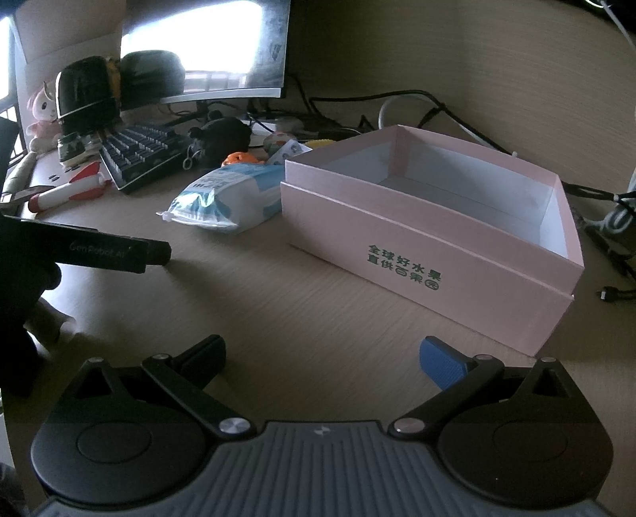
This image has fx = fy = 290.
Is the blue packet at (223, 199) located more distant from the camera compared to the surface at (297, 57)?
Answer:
no
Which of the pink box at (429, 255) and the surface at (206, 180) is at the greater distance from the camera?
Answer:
the surface at (206, 180)
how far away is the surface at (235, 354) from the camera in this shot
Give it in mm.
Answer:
157 mm
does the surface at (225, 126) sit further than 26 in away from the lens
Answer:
no
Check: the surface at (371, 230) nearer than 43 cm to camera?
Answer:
yes
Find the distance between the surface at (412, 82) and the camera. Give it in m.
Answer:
0.370 m
